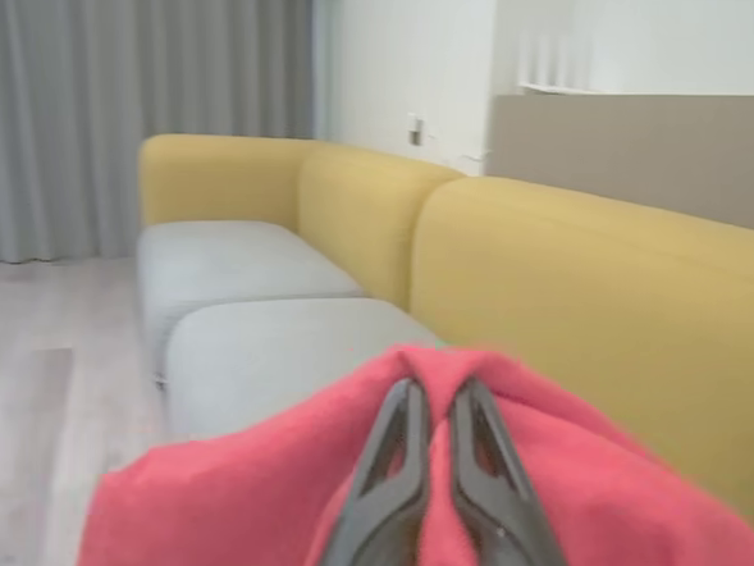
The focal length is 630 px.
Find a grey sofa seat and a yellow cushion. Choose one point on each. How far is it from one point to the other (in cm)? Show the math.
Grey sofa seat: pixel (256, 350), depth ~ 120.5 cm
Yellow cushion: pixel (750, 343), depth ~ 77.0 cm
Gap in the image plane ~ 73.4 cm
Depth gap = 120.5 - 77.0 = 43.5 cm
Distance = sqrt(gap in the image plane**2 + depth gap**2) = sqrt(73.4**2 + 43.5**2) = 85.3 cm
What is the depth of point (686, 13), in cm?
146.8
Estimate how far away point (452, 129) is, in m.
2.06
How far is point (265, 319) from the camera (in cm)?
138.6
